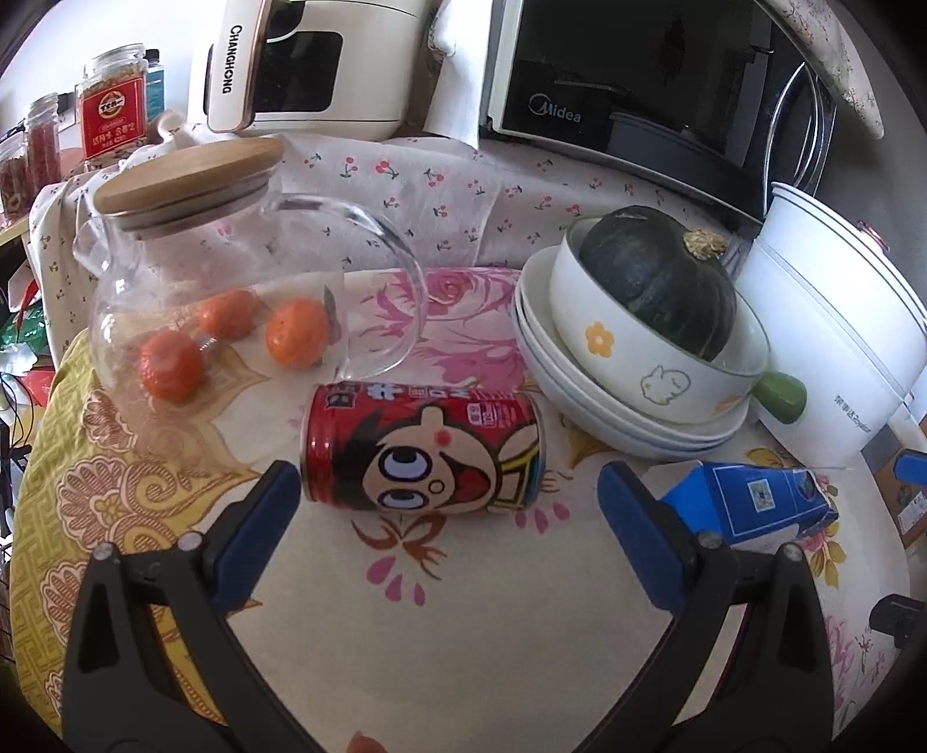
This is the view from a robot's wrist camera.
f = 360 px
Before I do anything, I need to know how wide the red can @ <397, 448> is.
(A) 0.9 inches (B) 1.8 inches (C) 3.8 inches
=> B
The green squash @ <661, 267> vs the jug @ <255, 291>, which is nearer the lens?
(A) the jug (B) the green squash
=> B
